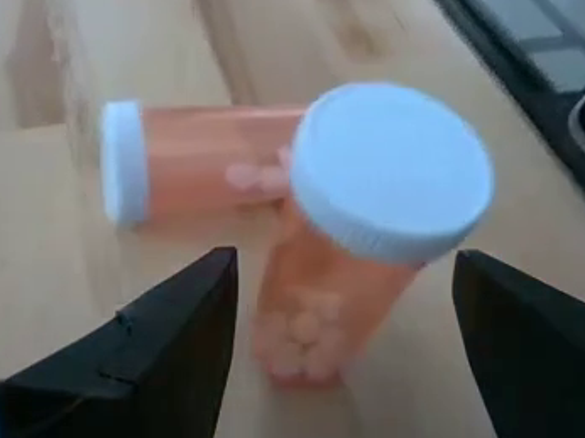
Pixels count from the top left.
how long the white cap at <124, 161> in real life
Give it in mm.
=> Lengthwise, the white cap at <124, 161> comes in at around 27 mm.
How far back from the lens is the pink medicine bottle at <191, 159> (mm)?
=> The photo places the pink medicine bottle at <191, 159> at a depth of 121 mm.
